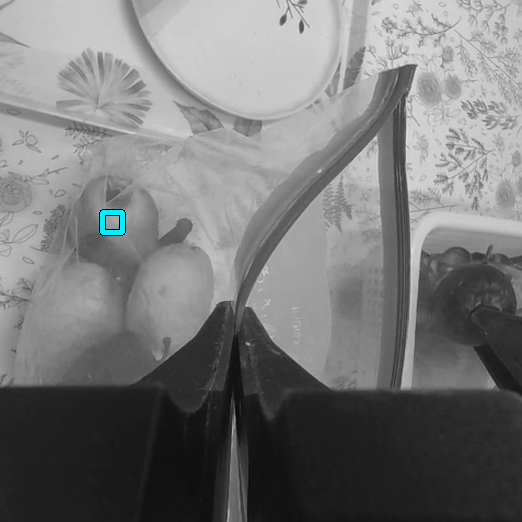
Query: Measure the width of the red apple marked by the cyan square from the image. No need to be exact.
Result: 6 cm
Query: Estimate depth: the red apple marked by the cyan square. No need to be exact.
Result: 29 cm
